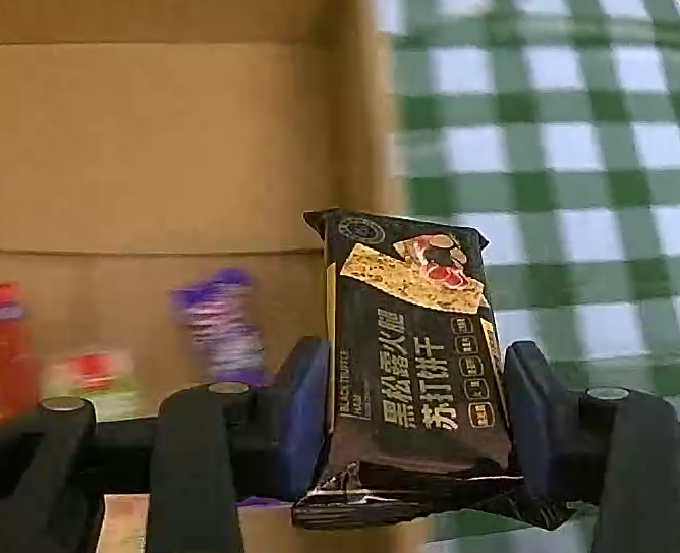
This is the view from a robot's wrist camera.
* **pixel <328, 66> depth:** 40.6cm.
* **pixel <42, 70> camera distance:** 39.7cm.
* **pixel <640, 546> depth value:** 6.6cm.
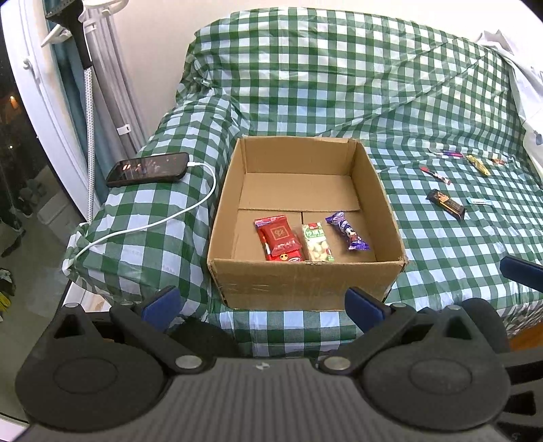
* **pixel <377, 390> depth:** 4.5cm.
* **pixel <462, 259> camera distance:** 42.1cm.
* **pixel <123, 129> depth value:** 73.0cm.
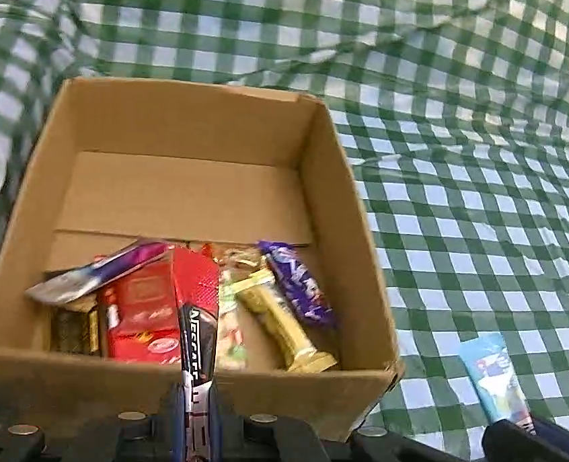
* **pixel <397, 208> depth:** 63.0cm.
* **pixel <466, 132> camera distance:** 78.9cm.
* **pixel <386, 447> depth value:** 8.8cm.
